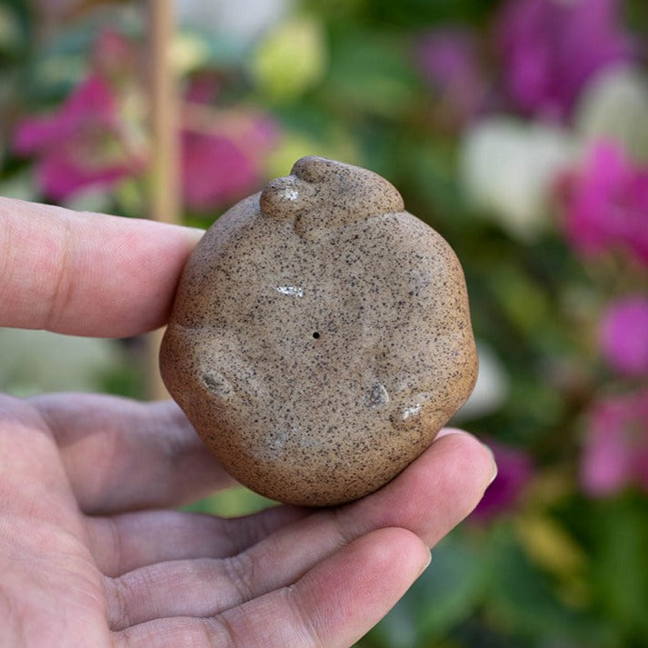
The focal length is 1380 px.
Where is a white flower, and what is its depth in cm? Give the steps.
Position in the image: (513, 171)
Opposite edges: (513, 119), (516, 237)
Size in pixels = sqrt((516 - 513)^2 + (237 - 119)^2) = 118 px
Real size ≈ 3.5 cm
Depth = focal length * real size / size in pixels = 1380 * 3.5 / 118 = 40.9 cm
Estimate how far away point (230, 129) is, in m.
0.360
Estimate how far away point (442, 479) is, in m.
0.271
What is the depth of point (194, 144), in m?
0.362
